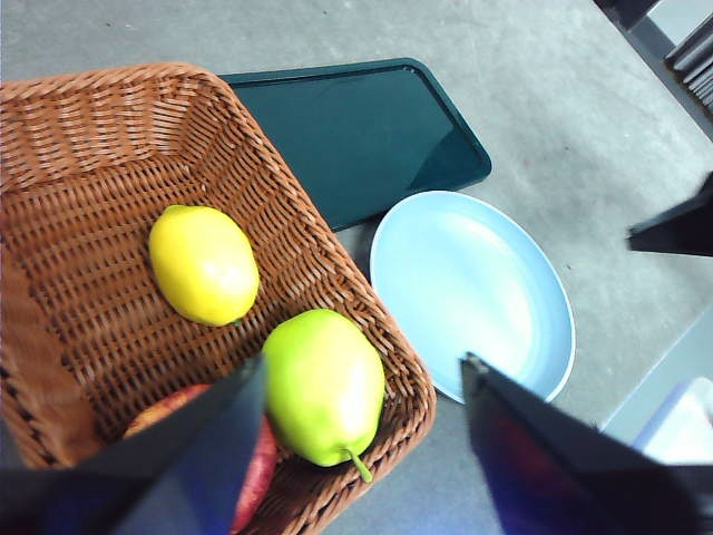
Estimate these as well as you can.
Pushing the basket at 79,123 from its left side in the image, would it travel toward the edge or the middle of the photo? The middle
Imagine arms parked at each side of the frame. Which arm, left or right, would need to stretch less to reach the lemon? Left
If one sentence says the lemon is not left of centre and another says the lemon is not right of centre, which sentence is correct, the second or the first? The second
